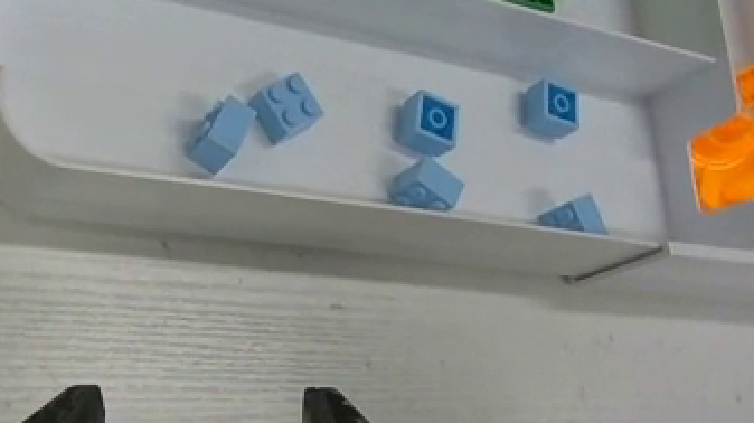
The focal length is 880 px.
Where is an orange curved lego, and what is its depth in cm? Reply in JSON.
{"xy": [732, 157], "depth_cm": 34.5}
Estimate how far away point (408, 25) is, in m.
0.289
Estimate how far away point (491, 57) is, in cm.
31.0
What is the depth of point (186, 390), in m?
0.242
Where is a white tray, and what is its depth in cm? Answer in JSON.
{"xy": [133, 12], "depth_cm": 25.9}
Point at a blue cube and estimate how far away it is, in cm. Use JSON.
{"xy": [426, 130], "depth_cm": 28.5}
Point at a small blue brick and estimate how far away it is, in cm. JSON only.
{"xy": [430, 186], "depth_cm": 27.1}
